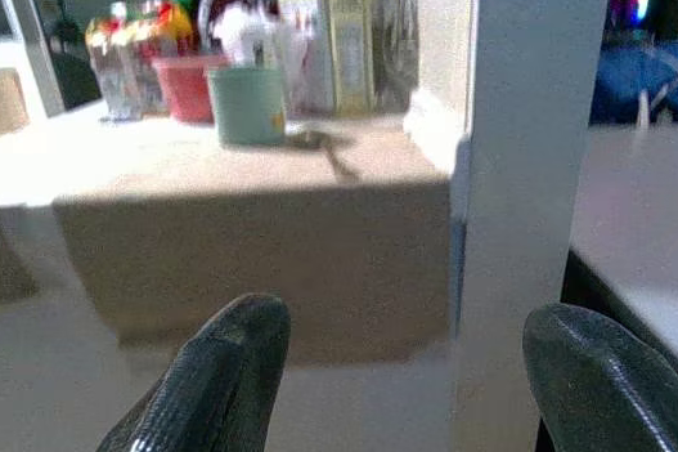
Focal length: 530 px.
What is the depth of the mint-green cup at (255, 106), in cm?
52.2
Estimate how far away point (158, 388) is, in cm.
6.8
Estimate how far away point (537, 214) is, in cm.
41.8
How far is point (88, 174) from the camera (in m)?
0.464
